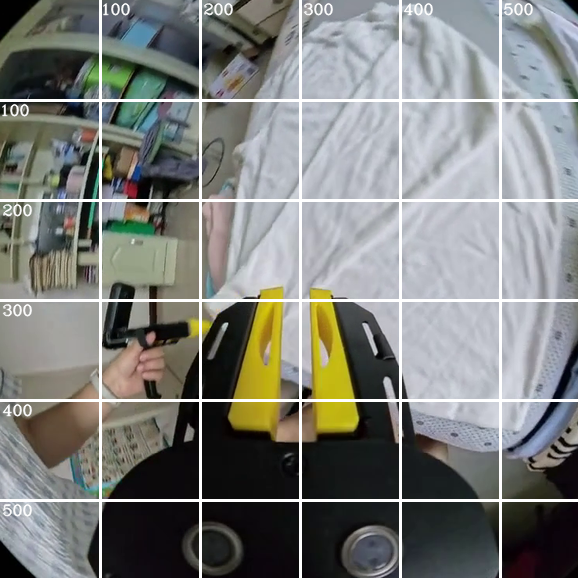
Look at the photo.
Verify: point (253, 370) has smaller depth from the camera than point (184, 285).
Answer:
Yes
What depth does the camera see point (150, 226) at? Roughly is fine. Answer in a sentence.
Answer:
I'd say 171 cm.
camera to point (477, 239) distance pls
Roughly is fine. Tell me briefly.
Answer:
Somewhere near 18 cm.
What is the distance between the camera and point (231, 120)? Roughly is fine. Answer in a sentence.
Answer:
I'd estimate 127 cm.
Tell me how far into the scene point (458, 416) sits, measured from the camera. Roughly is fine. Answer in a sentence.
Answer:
The depth is 18 cm.
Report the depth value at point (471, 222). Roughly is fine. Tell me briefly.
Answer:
About 18 cm from the camera.
